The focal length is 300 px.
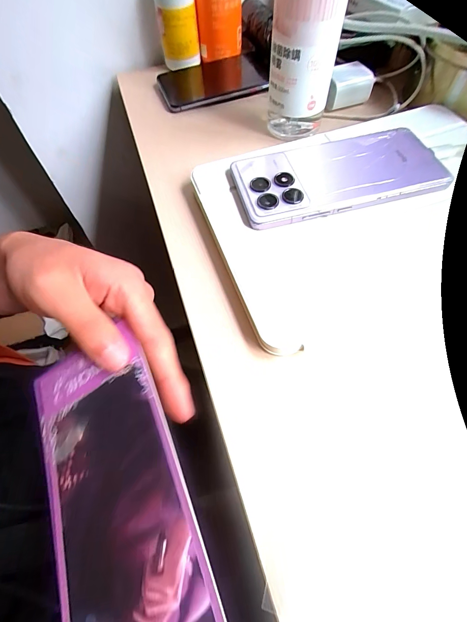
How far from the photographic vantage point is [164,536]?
4.72 inches

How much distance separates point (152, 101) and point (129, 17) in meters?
0.096

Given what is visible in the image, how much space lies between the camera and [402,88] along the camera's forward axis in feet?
1.102

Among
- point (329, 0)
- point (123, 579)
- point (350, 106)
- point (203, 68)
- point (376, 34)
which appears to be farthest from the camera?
point (203, 68)

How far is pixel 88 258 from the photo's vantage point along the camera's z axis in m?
0.173

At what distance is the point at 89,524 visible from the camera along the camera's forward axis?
137 millimetres

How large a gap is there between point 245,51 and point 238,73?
34mm

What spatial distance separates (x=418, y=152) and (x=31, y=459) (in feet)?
1.446

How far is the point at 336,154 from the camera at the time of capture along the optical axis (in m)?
0.243

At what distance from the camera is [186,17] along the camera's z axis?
1.040 ft

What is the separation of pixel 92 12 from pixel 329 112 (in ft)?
1.015

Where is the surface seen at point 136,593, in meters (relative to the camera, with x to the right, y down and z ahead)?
(-0.038, 0.110, 0.116)

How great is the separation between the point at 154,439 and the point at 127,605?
0.059 m

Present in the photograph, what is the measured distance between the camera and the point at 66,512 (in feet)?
0.469

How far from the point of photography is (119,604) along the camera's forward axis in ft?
0.381

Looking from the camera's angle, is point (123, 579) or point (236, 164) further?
point (236, 164)

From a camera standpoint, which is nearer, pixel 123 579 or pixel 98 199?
pixel 123 579

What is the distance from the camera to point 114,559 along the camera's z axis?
125 mm

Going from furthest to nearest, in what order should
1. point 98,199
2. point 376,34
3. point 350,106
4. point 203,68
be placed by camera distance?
1. point 98,199
2. point 203,68
3. point 350,106
4. point 376,34

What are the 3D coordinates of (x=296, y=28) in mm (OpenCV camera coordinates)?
(45, -204, 215)

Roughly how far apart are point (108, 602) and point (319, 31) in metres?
0.357

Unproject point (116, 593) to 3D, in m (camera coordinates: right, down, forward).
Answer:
(-0.047, 0.113, 0.119)
